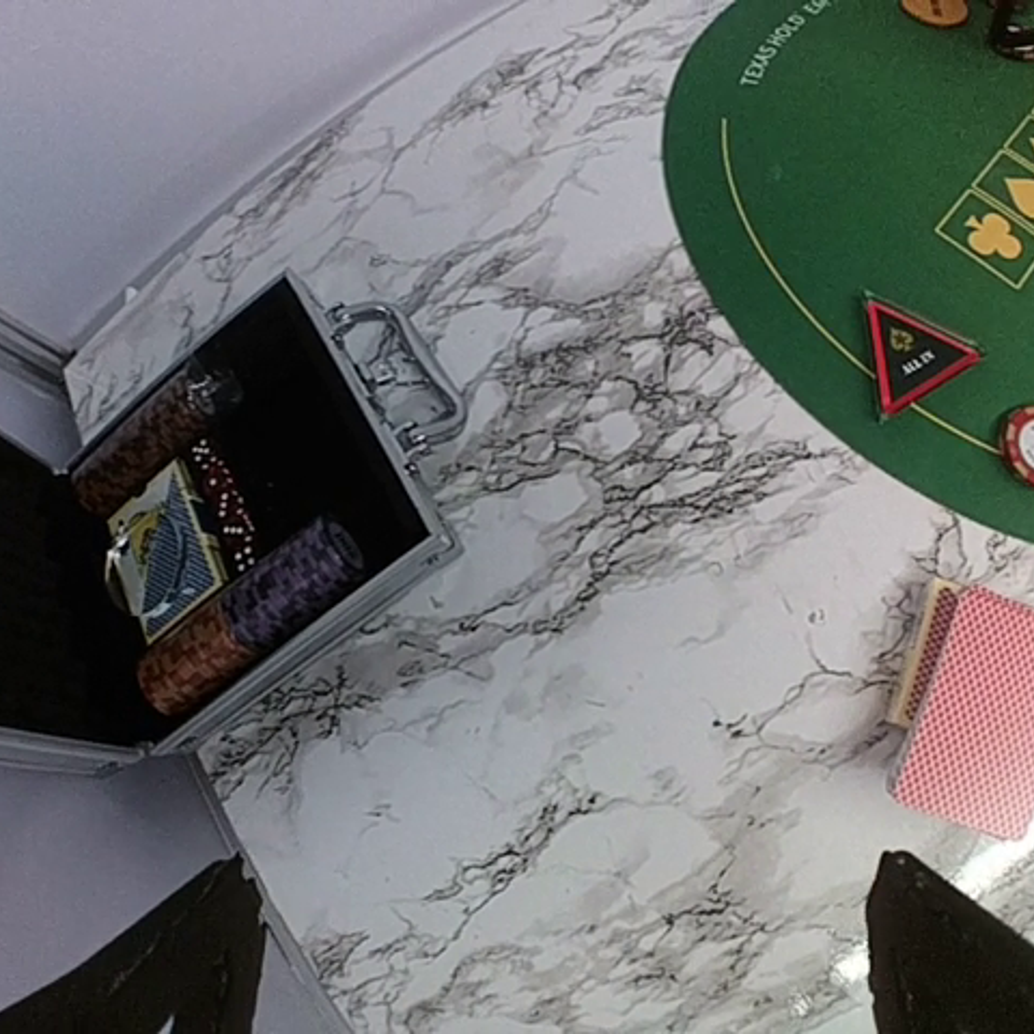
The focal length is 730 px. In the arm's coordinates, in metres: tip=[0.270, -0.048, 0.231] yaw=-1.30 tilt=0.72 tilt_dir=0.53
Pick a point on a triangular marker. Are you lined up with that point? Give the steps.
Triangular marker: at (920, 356)
Going straight down, the gripper lands at: (676, 777)
Offset right in the image ≈ 0.134 m
Offset up in the image ≈ 0.188 m
Image right, in the arm's axes = (cos(yaw), sin(yaw)) = (cos(-1.30), sin(-1.30)) = (0.267, -0.964)
Image up, in the arm's axes = (-sin(yaw), cos(yaw)) = (0.964, 0.267)
Move = offset right × image right + offset up × image up = 0.134 × (0.267, -0.964) + 0.188 × (0.964, 0.267) = (0.217, -0.079) m
Target = tip + move = (0.270, -0.048) + (0.217, -0.079) = (0.487, -0.127) m
Length of the move = √(0.217² + (-0.079)²) = 0.231 m
Lined up (within 0.02 m)? 0.231 ≥ 0.02, so no
